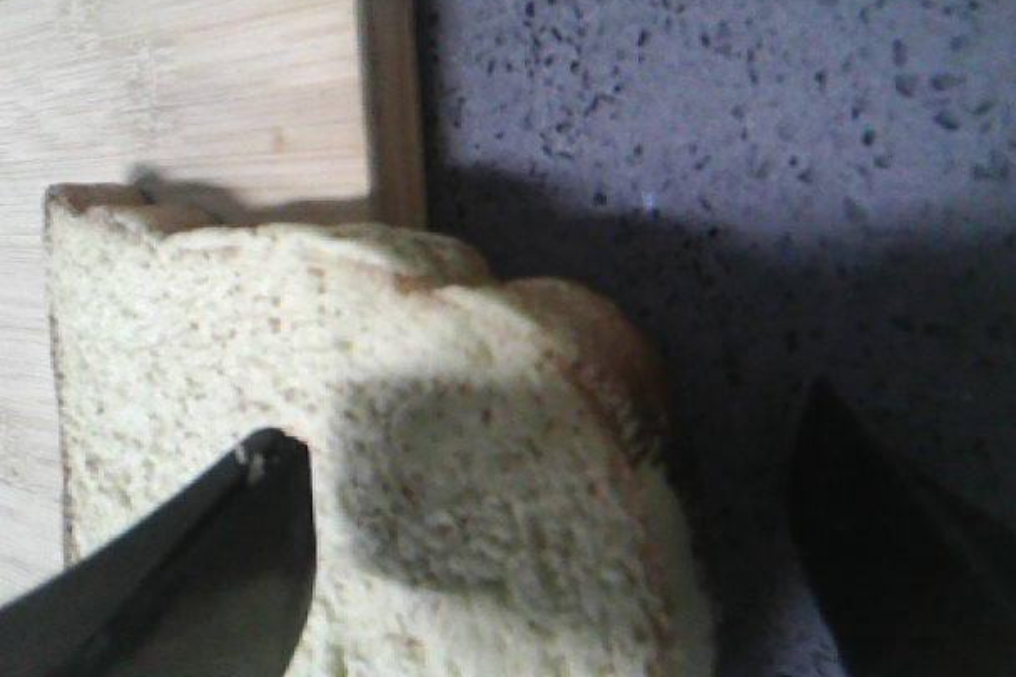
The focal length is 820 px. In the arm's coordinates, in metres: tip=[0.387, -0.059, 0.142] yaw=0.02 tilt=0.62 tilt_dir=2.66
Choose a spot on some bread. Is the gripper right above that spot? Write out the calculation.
Bread: pixel (477, 413)
Spot straight below the gripper: (550, 482)
Gap right in the image ~ -0.012 m
Gap up in the image ~ 0.008 m
Image right, in the arm's axes = (cos(yaw), sin(yaw)) = (cos(0.02), sin(0.02)) = (1.000, 0.020)
Image up, in the arm's axes = (-sin(yaw), cos(yaw)) = (-0.020, 1.000)
Move = gap right * image right + gap up * image up = -0.012 * (1.000, 0.020) + 0.008 * (-0.020, 1.000) = (-0.012, 0.008) m
Goal = tip + move = (0.387, -0.059) + (-0.012, 0.008) = (0.375, -0.051) m
Distance to move = sqrt((-0.012)**2 + 0.008**2) = 0.014 m
Lined up (within 0.02 m)? 0.014 < 0.02, so yes
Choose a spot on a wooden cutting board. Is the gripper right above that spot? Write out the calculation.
Wooden cutting board: pixel (228, 67)
Spot straight below the gripper: (550, 482)
Gap right in the image ~ -0.082 m
Gap up in the image ~ 0.067 m
Image right, in the arm's axes = (cos(yaw), sin(yaw)) = (cos(0.02), sin(0.02)) = (1.000, 0.020)
Image up, in the arm's axes = (-sin(yaw), cos(yaw)) = (-0.020, 1.000)
Move = gap right * image right + gap up * image up = -0.082 * (1.000, 0.020) + 0.067 * (-0.020, 1.000) = (-0.083, 0.065) m
Goal = tip + move = (0.387, -0.059) + (-0.083, 0.065) = (0.304, 0.006) m
Distance to move = sqrt((-0.083)**2 + 0.065**2) = 0.105 m
Lined up (within 0.02 m)? 0.105 >= 0.02, so no
